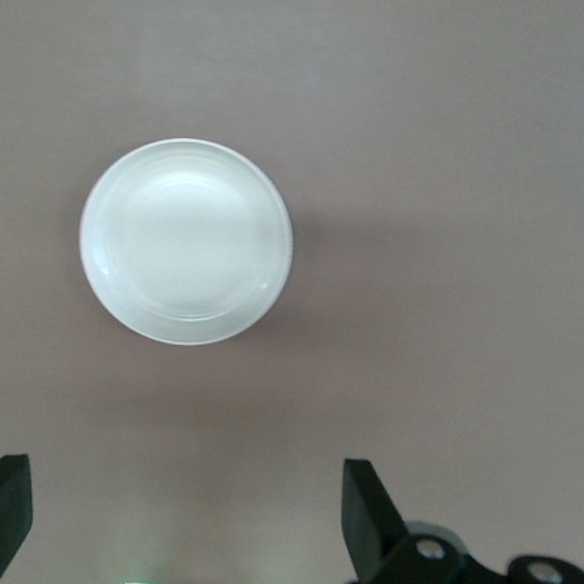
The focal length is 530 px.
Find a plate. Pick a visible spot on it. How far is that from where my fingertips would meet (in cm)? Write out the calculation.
Where the fingertips would meet: at (191, 469), depth ≈ 16.4 cm
Plate: at (185, 223), depth ≈ 51.1 cm
Ahead = object depth - fingertip depth = 51.1 - 16.4 = 34.7 cm
Right of the fingertips ≈ -2.9 cm
Down from the fingertips ≈ -11.1 cm
Straight-line distance = √(ahead² + right² + down²) = √(34.7² + (-2.9)² + (-11.1)²) = 36.5 cm
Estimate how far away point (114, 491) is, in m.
0.60
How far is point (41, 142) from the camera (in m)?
0.50
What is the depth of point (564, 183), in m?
0.49
